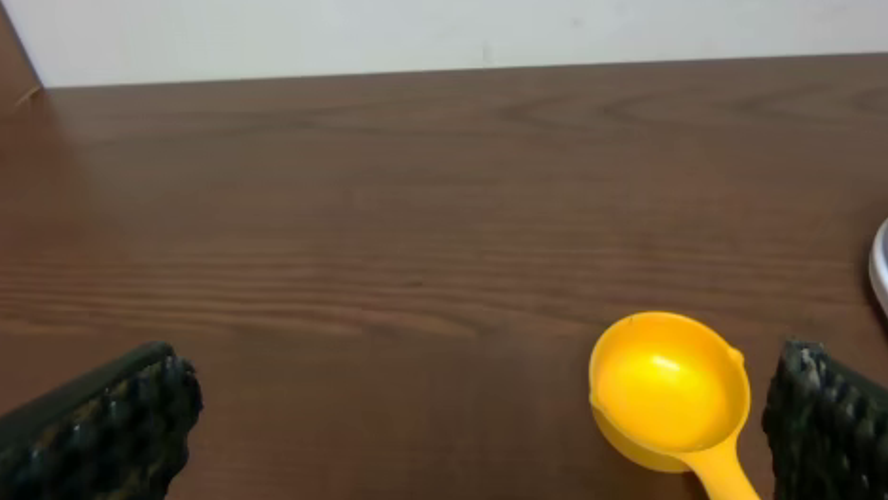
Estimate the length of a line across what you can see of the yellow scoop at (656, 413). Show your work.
True span ≈ 6.4 cm
Endpoints: (597, 420), (748, 403)
Span in the image = √((748 − 597)² + (420 − 403)²) = 152 px
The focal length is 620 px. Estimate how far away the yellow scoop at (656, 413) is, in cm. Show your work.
Distance from the camera = focal length × true span / span in the image = 620 × 6.4 / 152 = 26.1 cm
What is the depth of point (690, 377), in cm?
28.3
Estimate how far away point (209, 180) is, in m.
0.472
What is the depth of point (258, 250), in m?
0.394
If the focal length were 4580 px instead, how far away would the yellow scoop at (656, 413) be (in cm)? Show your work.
Distance from the camera = focal length × true span / span in the image = 4580 × 6.4 / 152 = 192.8 cm
